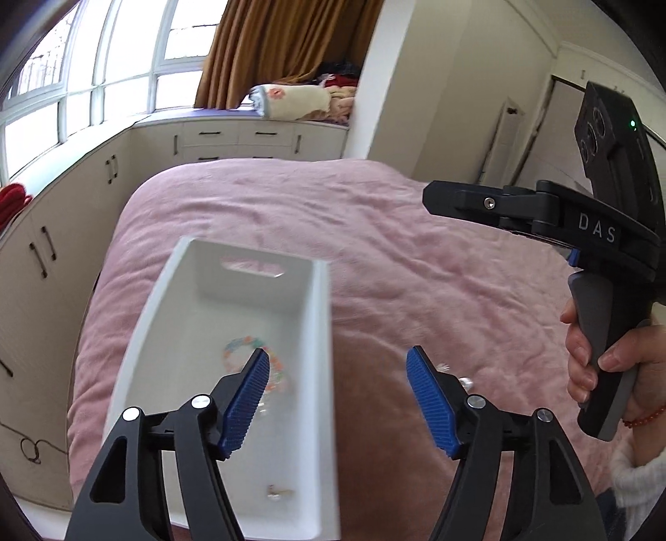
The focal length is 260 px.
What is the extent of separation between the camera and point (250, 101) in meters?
1.469

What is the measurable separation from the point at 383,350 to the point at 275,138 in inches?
60.04

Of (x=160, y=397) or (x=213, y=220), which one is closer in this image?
(x=160, y=397)

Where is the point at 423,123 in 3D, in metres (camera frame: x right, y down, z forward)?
(0.547, -1.018, 1.286)

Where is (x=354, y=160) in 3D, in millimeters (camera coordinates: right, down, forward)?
(63, -433, 795)

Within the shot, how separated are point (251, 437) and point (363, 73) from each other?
186.8cm

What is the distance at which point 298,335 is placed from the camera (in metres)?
0.336

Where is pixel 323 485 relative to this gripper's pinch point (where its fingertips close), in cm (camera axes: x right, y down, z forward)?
(-0.9, 10.9, 1.5)

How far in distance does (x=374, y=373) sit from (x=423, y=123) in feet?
5.117

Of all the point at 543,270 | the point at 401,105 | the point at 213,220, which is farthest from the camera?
the point at 401,105

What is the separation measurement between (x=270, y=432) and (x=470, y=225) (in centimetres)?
84.8

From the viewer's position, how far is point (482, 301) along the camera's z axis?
461 millimetres

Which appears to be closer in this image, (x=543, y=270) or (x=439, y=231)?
(x=439, y=231)

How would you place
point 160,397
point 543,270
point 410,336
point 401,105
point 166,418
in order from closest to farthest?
point 166,418
point 160,397
point 410,336
point 543,270
point 401,105

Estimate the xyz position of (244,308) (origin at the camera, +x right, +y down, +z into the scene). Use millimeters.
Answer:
(-129, 30, 344)

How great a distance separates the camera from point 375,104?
120.0 centimetres

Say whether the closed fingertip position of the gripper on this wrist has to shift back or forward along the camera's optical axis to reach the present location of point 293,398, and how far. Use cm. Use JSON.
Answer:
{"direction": "forward", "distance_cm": 14.7}

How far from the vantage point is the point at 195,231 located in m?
0.422

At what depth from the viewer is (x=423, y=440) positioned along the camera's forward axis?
0.269 metres

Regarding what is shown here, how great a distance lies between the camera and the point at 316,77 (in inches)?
55.88

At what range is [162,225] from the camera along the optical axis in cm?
41.1

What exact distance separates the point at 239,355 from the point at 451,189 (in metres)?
0.289

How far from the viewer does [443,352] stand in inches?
14.91

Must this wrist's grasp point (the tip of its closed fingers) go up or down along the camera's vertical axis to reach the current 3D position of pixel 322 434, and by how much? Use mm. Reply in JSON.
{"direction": "down", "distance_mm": 78}

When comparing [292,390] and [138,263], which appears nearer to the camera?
[292,390]

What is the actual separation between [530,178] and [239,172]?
260.8 centimetres

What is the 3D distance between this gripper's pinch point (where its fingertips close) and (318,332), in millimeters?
110
